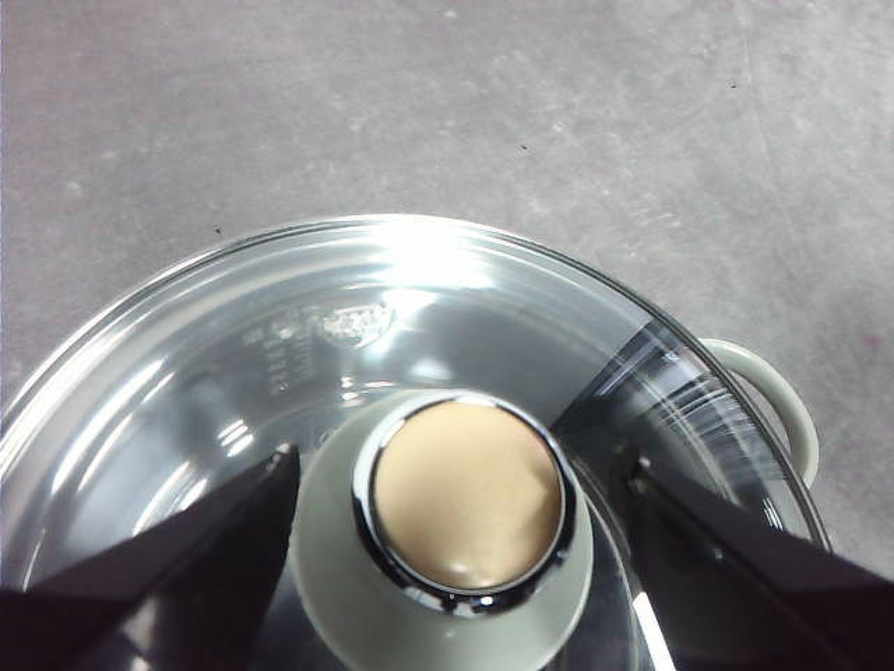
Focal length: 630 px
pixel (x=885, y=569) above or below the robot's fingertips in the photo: below
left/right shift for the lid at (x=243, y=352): left 7.2 centimetres
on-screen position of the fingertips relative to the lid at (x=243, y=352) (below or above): below
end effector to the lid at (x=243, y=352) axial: 8.3 centimetres
